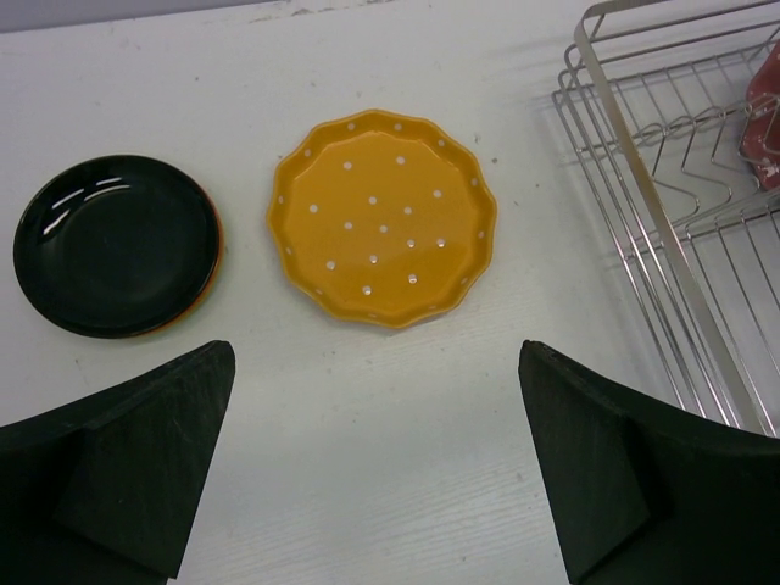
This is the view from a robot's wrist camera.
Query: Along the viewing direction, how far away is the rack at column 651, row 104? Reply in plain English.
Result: The estimated depth of the rack at column 651, row 104 from the camera is 18.9 inches.
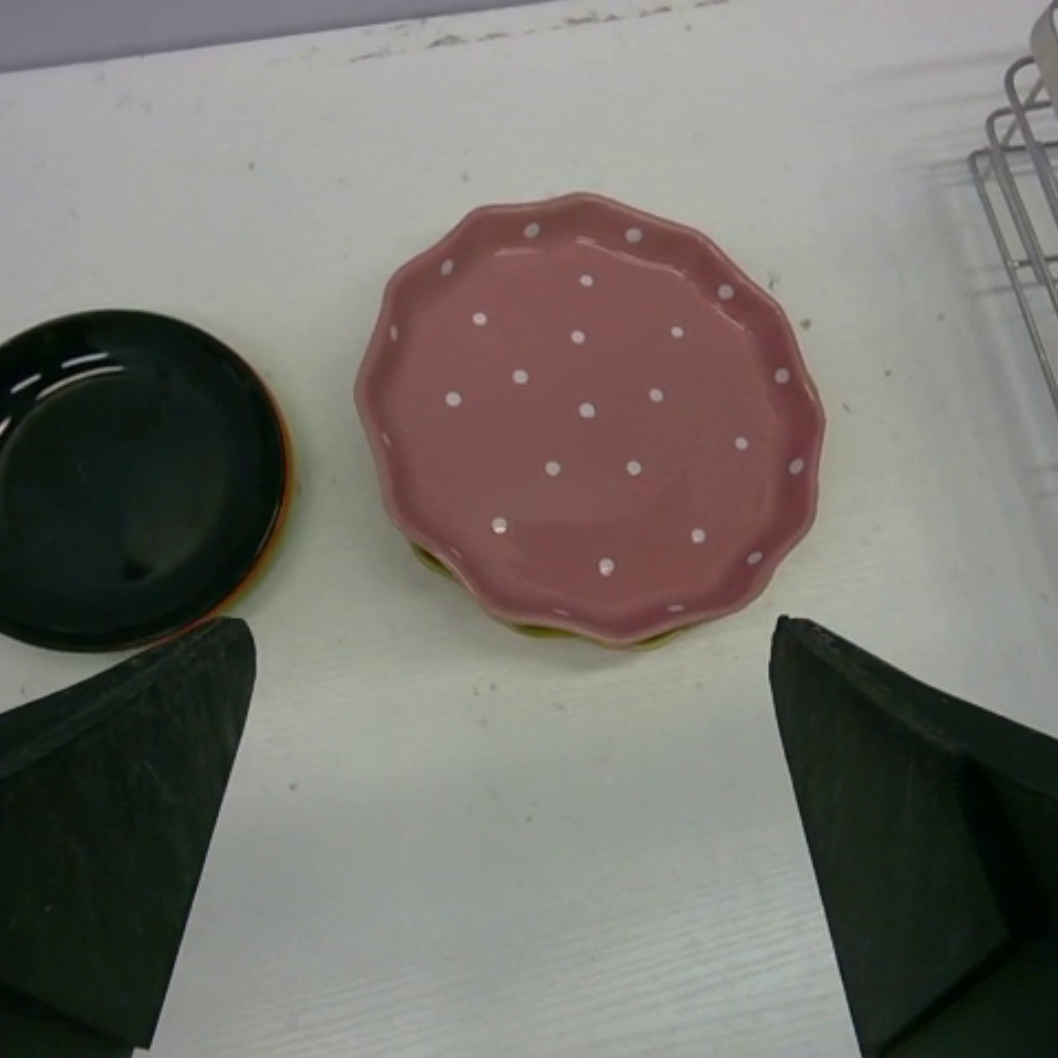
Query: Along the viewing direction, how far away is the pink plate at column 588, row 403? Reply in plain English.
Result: The estimated depth of the pink plate at column 588, row 403 from the camera is 13.9 inches.
